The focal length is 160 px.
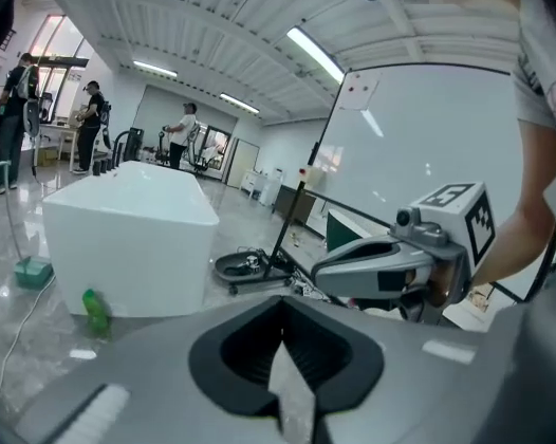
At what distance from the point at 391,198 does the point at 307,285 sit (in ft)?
3.323

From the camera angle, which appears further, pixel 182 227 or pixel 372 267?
pixel 182 227

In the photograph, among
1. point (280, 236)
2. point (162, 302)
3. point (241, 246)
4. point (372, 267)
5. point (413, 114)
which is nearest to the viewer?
point (372, 267)

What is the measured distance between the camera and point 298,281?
1319mm

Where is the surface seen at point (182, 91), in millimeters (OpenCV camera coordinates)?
(-3136, -4235, 3877)

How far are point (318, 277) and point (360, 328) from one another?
9.0cm

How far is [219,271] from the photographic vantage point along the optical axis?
1.159 metres

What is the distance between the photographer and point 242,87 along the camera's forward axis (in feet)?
11.044

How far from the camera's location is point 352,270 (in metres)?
0.136

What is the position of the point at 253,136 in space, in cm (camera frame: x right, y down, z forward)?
(-90.9, -307.4, 532.4)

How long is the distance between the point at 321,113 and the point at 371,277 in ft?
14.181

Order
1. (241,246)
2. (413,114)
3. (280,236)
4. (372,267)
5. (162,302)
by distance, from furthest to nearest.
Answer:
(241,246) → (280,236) → (162,302) → (413,114) → (372,267)

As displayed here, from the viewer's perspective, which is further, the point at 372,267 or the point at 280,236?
the point at 280,236

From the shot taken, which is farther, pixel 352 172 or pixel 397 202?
pixel 352 172

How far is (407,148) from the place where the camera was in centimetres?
53.3

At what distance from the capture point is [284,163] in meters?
4.504

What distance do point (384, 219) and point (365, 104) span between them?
640 millimetres

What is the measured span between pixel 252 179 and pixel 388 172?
16.140ft

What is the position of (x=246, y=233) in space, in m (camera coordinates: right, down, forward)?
(-0.458, 0.163, 2.307)

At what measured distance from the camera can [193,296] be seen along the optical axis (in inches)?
29.53

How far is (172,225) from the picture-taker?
56.6cm

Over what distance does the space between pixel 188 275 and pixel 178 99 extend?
625.9cm

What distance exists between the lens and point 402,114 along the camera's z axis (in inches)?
21.27
